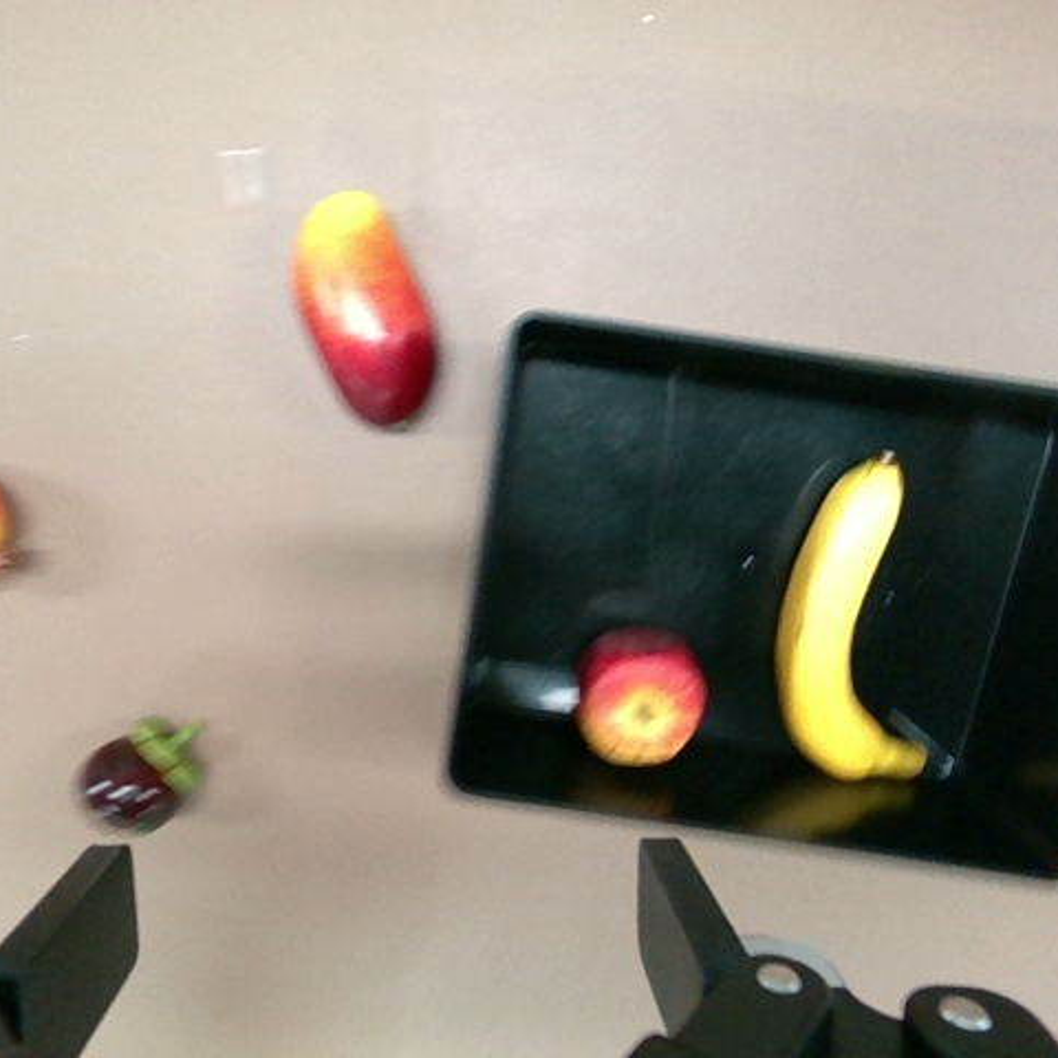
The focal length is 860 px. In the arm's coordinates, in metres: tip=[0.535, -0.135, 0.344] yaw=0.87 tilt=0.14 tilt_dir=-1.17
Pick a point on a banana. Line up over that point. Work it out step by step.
Banana: pixel (836, 618)
Going straight down, the gripper lands at: (466, 517)
Gap right in the image ≈ 0.206 m
Gap up in the image ≈ -0.052 m
Image right, in the arm's axes = (cos(yaw), sin(yaw)) = (cos(0.87), sin(0.87)) = (0.645, 0.764)
Image up, in the arm's axes = (-sin(yaw), cos(yaw)) = (-0.764, 0.645)
Move = gap right × image right + gap up × image up = 0.206 × (0.645, 0.764) + (-0.052) × (-0.764, 0.645) = (0.173, 0.124) m
Target = tip + move = (0.535, -0.135) + (0.173, 0.124) = (0.708, -0.011) m
Distance to move = √(0.173² + 0.124²) = 0.213 m
Lined up already (within 0.02 m)? 0.213 ≥ 0.02, so no
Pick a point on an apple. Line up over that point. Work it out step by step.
Apple: pixel (644, 697)
Going straight down, the gripper lands at: (466, 517)
Gap right in the image ≈ 0.097 m
Gap up in the image ≈ -0.087 m
Image right, in the arm's axes = (cos(yaw), sin(yaw)) = (cos(0.87), sin(0.87)) = (0.645, 0.764)
Image up, in the arm's axes = (-sin(yaw), cos(yaw)) = (-0.764, 0.645)
Move = gap right × image right + gap up × image up = 0.097 × (0.645, 0.764) + (-0.087) × (-0.764, 0.645) = (0.129, 0.018) m
Target = tip + move = (0.535, -0.135) + (0.129, 0.018) = (0.664, -0.117) m
Distance to move = √(0.129² + 0.018²) = 0.130 m
Lined up already (within 0.02 m)? 0.130 ≥ 0.02, so no
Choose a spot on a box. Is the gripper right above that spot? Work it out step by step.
Box: pixel (704, 510)
Going straight down, the gripper lands at: (466, 517)
Gap right in the image ≈ 0.138 m
Gap up in the image ≈ 0.002 m
Image right, in the arm's axes = (cos(yaw), sin(yaw)) = (cos(0.87), sin(0.87)) = (0.645, 0.764)
Image up, in the arm's axes = (-sin(yaw), cos(yaw)) = (-0.764, 0.645)
Move = gap right × image right + gap up × image up = 0.138 × (0.645, 0.764) + 0.002 × (-0.764, 0.645) = (0.087, 0.107) m
Target = tip + move = (0.535, -0.135) + (0.087, 0.107) = (0.622, -0.028) m
Distance to move = √(0.087² + 0.107²) = 0.138 m
Lined up (within 0.02 m)? 0.138 ≥ 0.02, so no
